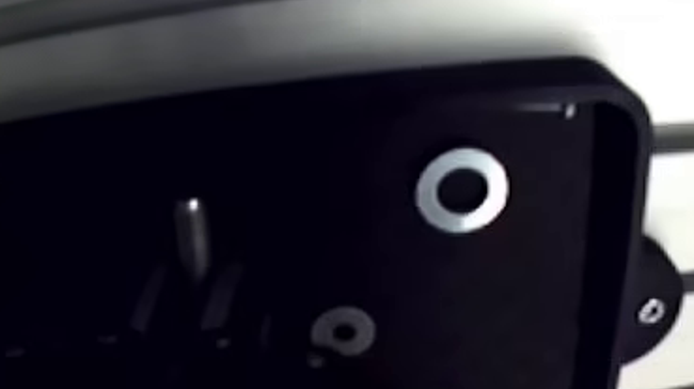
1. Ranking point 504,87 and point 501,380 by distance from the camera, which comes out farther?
Point 501,380 is further away.
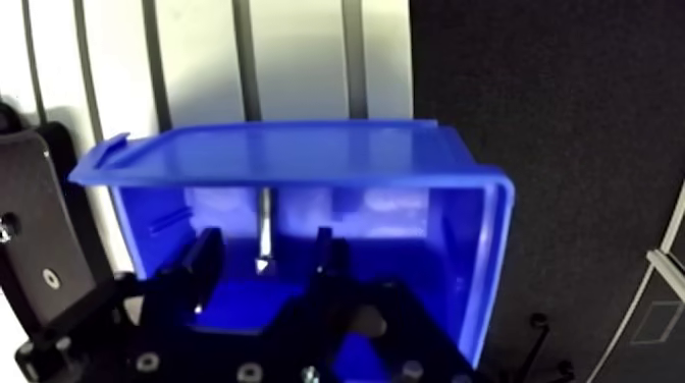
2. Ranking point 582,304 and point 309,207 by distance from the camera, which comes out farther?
Point 582,304 is further away.
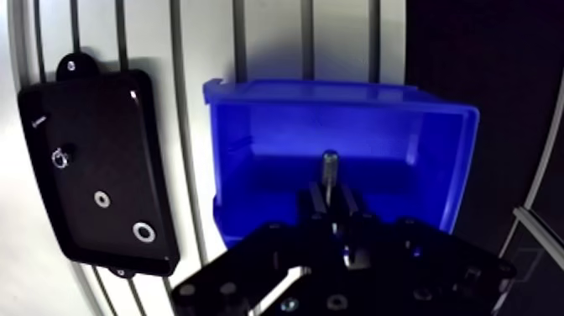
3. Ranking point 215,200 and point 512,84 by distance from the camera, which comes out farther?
Point 512,84 is further away.
